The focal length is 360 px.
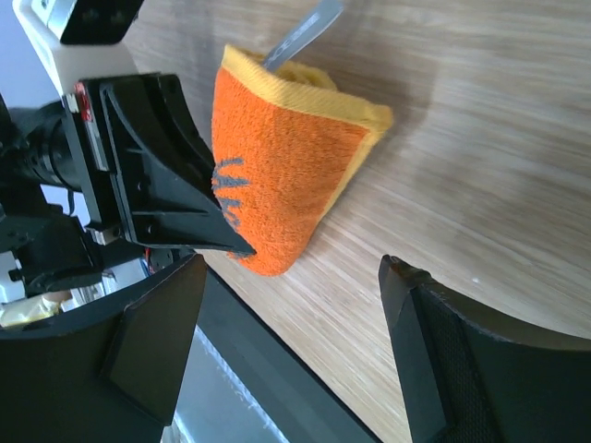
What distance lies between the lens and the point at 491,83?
124 mm

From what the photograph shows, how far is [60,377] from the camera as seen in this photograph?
6.1 cm

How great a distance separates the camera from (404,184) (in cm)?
16.3

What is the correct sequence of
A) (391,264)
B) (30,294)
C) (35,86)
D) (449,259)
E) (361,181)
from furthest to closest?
(35,86), (30,294), (361,181), (449,259), (391,264)

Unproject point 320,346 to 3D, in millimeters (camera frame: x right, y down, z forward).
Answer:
(17, 89, 255)

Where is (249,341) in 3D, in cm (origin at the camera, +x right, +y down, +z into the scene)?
(-4.4, 11.4, 34.1)

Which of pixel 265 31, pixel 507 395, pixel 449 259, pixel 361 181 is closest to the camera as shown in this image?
pixel 507 395

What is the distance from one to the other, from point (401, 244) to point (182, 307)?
4.12 inches

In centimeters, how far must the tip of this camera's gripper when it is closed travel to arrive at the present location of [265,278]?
14.2

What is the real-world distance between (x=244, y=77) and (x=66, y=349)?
0.109 m

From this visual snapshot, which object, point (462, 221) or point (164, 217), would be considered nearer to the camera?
point (462, 221)

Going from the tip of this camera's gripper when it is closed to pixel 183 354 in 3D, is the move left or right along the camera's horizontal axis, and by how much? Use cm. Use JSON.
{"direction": "left", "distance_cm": 3.7}

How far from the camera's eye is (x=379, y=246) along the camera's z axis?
18.5 centimetres

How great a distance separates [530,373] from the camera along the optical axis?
0.183 feet

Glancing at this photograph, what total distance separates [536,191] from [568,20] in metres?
0.052

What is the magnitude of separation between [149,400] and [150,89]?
0.615 ft

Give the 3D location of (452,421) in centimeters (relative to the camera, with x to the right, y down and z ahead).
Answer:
(3.6, 4.7, 8.3)

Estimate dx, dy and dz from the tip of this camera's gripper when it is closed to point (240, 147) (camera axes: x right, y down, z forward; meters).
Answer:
(-0.021, -0.049, 0.001)

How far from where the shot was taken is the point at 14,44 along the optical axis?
1.781 feet

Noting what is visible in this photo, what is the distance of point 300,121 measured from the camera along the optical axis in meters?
0.132

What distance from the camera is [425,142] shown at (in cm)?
14.9

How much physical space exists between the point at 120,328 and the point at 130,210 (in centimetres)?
15.4

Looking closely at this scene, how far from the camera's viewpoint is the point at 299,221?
17.8cm

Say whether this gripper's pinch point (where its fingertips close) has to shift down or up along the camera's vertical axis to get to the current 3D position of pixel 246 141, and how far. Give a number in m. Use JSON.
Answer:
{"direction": "up", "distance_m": 0.050}

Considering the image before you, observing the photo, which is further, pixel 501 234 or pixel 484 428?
pixel 501 234

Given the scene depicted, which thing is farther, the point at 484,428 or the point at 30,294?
the point at 30,294

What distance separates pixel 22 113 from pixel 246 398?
12.87 inches
